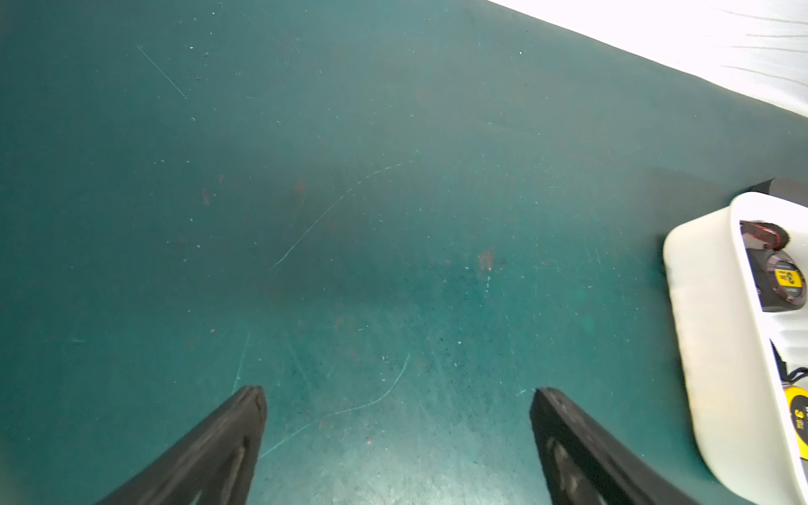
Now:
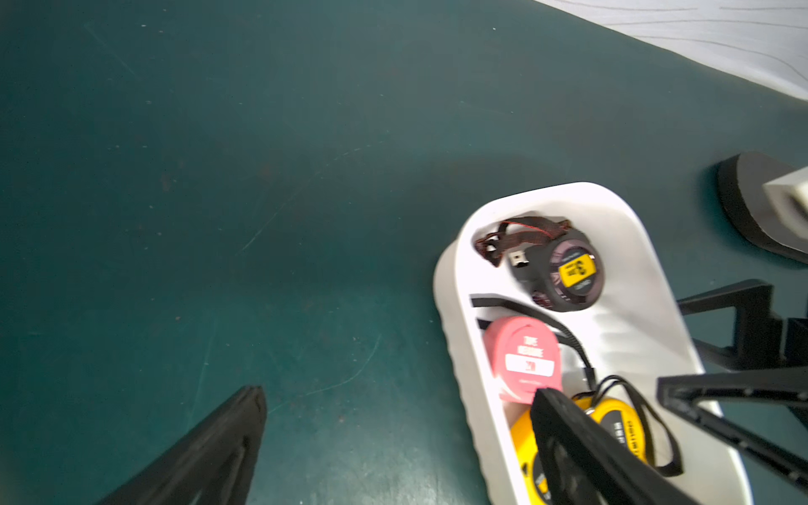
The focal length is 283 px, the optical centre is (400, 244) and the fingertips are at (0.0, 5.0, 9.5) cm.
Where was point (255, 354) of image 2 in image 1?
[286, 370]
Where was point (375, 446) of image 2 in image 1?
[403, 471]
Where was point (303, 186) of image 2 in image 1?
[335, 202]
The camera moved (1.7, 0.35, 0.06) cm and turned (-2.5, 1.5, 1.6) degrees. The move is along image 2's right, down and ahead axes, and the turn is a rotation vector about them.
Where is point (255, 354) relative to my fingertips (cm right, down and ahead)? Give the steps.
Same point in image 1: (286, 370)
Lens distortion: small
Without the rotation = (286, 370) rotated by (2.5, -1.5, -1.6) degrees = (283, 360)
Disparity in x = 283 − 255 = 28 px
Pixels from centre = 283 − 400 = -117 px
Depth = (focal length × move right − pixels from centre × move ahead) / disparity = (283 × 1.7 − (-117) × 0.06) / 28 = (481.1 − (-7.02)) / 28 = 488.12 / 28 = 17.4 cm
Right of the camera ≈ -8.9 cm
Down from the camera ≈ 6.3 cm
From the fingertips = (right, down, depth) − fingertips = (-8.9, 6.3, 17.4) − (0.0, 5.0, 9.5) = (-8.9, 1.3, 7.9) cm
Between the fingers? no
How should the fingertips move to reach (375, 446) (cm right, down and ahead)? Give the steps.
Same point in image 1: (403, 471)
Lens distortion: small
Without the rotation = (403, 471) rotated by (2.5, -1.5, -1.6) degrees = (402, 451)
Disparity in x = 402 − 375 = 27 px
Pixels from centre = 402 − 400 = 2 px
Depth = (focal length × move right − pixels from centre × move ahead) / disparity = (283 × 1.7 − 2 × 0.06) / 27 = (481.1 − 0.12) / 27 = 480.98 / 27 = 17.8 cm
Right of the camera ≈ -1.5 cm
Down from the camera ≈ 11.9 cm
From the fingertips = (right, down, depth) − fingertips = (-1.5, 11.9, 17.8) − (0.0, 5.0, 9.5) = (-1.5, 6.9, 8.3) cm
Between the fingers? no
